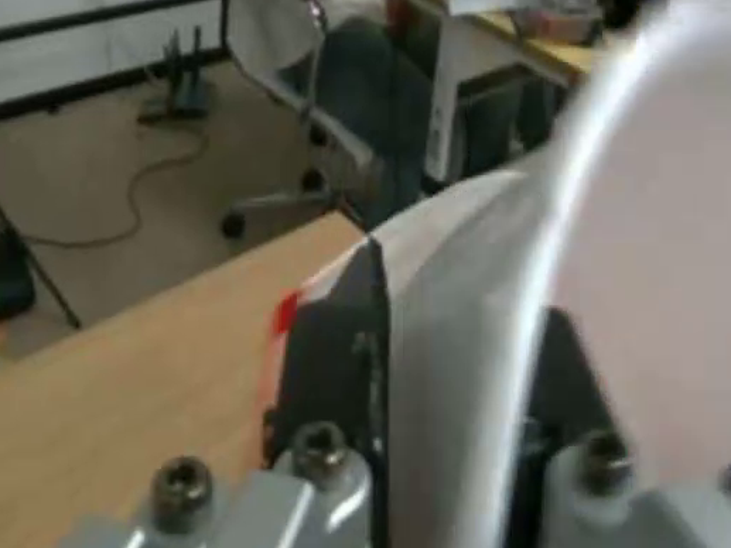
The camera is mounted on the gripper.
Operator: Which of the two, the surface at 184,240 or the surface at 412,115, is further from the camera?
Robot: surface at 184,240
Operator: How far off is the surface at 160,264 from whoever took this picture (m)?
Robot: 2.06
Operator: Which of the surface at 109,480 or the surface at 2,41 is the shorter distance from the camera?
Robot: surface at 109,480
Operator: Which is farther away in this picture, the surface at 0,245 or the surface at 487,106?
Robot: surface at 0,245
